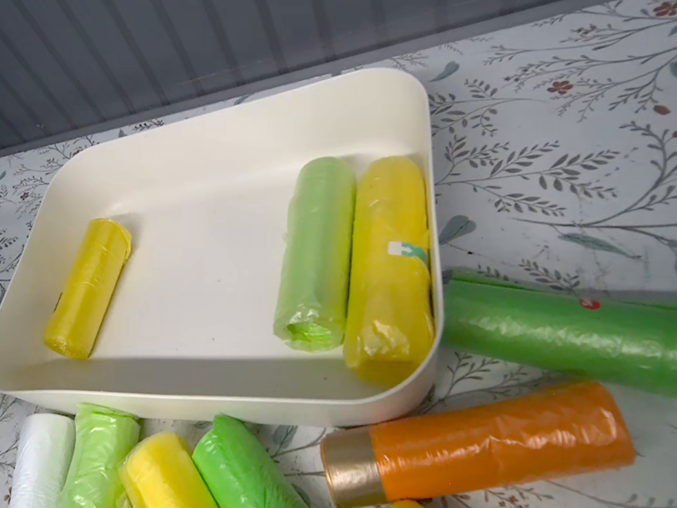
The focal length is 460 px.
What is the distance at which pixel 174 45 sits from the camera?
54.4 cm

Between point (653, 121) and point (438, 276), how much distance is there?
0.224m

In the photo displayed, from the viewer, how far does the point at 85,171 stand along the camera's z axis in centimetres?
44.6

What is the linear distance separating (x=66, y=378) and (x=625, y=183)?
460mm

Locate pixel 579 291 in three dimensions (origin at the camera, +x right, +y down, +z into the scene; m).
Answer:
(0.146, 0.025, 0.353)

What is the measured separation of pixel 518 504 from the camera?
0.949 feet

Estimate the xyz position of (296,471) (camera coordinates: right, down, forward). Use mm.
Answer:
(-30, 140, 314)

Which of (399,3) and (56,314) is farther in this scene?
(399,3)

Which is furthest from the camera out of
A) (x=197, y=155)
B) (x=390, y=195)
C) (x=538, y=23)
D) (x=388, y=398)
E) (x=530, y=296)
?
(x=538, y=23)

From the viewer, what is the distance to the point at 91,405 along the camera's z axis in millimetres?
310

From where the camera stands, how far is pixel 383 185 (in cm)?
37.0

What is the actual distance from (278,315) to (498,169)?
0.208 m

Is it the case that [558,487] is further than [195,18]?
No

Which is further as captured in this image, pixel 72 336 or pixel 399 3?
pixel 399 3

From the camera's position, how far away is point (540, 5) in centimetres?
52.7

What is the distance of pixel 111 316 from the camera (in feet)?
1.356

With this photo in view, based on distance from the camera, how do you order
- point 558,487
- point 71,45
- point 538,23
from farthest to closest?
1. point 71,45
2. point 538,23
3. point 558,487

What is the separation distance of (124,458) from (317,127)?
303 mm

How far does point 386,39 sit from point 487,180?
214 mm

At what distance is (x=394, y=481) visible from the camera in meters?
0.266

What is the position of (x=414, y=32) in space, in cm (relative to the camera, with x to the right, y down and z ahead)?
(6.7, -20.9, 54.1)

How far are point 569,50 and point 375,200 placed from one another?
0.733ft

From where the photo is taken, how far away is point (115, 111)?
2.019ft
